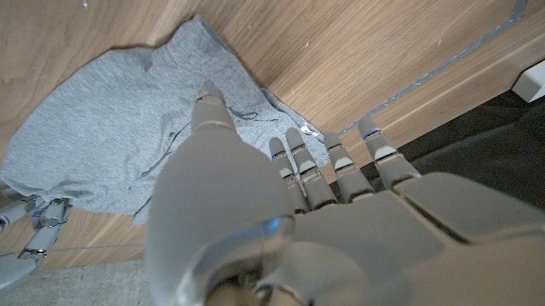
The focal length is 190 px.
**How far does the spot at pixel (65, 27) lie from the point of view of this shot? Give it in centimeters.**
~16.0 cm

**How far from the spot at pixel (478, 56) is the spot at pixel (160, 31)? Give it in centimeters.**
~48.8 cm

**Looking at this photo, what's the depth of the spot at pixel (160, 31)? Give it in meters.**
~0.179 m

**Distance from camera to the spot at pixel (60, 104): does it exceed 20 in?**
Nope

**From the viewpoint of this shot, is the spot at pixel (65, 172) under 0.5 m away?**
Yep

